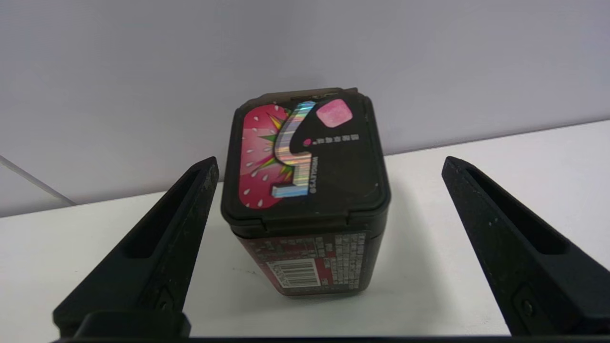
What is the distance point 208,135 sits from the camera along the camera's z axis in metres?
0.15

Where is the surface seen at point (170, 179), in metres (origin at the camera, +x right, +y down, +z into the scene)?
(-0.076, 0.004, 0.175)

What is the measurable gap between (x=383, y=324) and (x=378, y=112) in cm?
9.9

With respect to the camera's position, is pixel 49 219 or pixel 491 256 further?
pixel 49 219

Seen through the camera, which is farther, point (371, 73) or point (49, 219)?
point (49, 219)

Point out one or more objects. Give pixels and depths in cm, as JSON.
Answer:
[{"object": "dark box", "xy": [305, 190], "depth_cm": 7.5}]

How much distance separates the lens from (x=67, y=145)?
0.14m

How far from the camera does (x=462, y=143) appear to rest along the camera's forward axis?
183 millimetres

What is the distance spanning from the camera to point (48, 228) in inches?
6.97

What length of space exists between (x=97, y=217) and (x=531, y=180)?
0.25m

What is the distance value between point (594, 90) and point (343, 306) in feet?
0.57

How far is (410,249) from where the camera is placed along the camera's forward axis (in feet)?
0.50

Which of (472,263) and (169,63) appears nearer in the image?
(169,63)

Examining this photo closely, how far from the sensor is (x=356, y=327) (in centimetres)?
13.6

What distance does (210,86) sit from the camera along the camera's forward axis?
127mm

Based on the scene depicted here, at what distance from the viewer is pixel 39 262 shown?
0.548 ft

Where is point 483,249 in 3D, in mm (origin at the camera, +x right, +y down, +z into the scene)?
(54, 23, 92)
